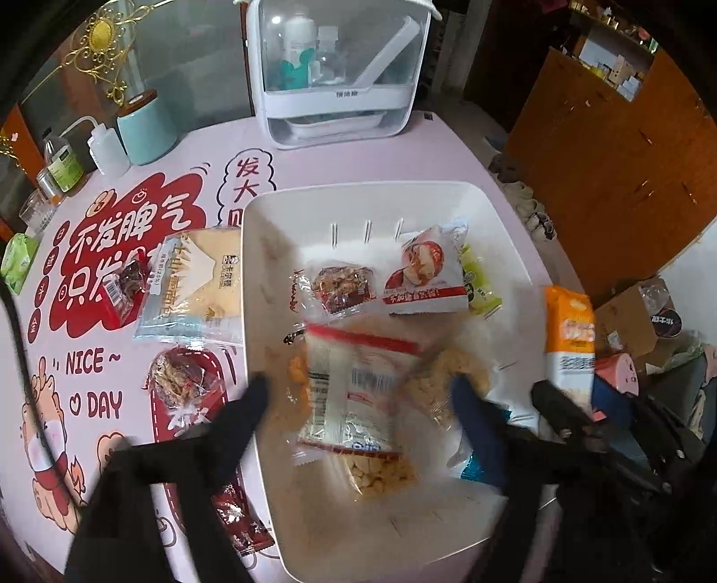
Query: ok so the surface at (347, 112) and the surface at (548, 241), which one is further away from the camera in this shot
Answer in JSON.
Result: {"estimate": "surface at (548, 241)"}
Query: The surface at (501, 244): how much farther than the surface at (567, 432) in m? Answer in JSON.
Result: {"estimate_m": 0.150}
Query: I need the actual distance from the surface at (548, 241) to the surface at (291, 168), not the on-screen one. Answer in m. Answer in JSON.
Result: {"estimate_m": 1.666}
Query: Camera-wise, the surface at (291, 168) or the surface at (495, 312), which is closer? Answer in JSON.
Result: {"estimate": "surface at (495, 312)"}
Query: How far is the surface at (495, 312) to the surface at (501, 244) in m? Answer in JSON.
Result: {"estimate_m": 0.073}
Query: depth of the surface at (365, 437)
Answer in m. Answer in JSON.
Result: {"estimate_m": 0.174}
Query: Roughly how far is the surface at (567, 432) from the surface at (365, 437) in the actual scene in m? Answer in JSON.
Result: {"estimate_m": 0.129}
